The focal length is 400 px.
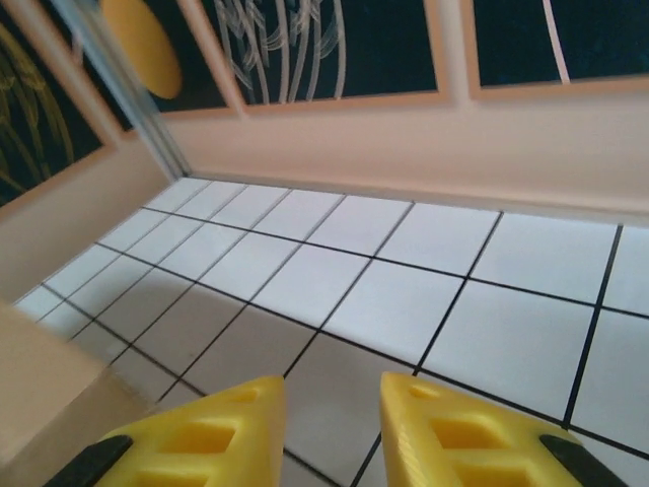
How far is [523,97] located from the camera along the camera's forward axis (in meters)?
0.363

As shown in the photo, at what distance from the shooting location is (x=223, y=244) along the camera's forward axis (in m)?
0.538

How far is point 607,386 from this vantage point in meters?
0.252

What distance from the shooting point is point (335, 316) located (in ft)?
1.225

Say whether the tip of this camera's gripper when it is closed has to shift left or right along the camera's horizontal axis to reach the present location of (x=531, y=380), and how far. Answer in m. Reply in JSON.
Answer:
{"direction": "right", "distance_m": 0.139}

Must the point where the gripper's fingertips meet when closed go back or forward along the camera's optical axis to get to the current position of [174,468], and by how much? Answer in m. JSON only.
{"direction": "back", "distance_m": 0.035}

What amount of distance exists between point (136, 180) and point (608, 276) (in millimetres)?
760

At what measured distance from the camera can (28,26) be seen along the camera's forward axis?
61.5cm

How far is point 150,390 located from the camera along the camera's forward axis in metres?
0.377

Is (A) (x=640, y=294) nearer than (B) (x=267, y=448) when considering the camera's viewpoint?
No

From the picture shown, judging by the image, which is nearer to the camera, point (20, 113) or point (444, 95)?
point (444, 95)

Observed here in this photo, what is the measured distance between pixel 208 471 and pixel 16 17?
31.59 inches

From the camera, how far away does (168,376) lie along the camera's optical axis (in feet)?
1.260

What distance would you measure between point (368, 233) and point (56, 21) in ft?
2.044

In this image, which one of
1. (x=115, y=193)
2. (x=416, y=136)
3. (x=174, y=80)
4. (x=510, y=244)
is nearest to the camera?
(x=510, y=244)

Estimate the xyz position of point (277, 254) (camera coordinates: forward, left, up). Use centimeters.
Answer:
(47.9, 5.6, -0.8)

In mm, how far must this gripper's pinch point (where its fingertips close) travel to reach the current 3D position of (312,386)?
243

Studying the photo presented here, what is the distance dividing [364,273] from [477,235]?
0.117 meters

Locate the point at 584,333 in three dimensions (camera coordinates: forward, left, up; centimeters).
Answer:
(28.3, -18.6, -6.1)

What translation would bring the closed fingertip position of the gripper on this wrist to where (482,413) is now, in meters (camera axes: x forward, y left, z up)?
(-0.023, -0.026, 0.005)

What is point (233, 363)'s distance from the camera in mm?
369

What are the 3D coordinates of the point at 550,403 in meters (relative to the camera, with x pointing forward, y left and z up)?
(0.256, -0.146, -0.100)

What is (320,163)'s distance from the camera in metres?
0.579

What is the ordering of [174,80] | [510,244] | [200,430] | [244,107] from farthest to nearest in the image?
[174,80], [244,107], [510,244], [200,430]

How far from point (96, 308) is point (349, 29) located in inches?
18.01

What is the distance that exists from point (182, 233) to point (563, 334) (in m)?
0.502
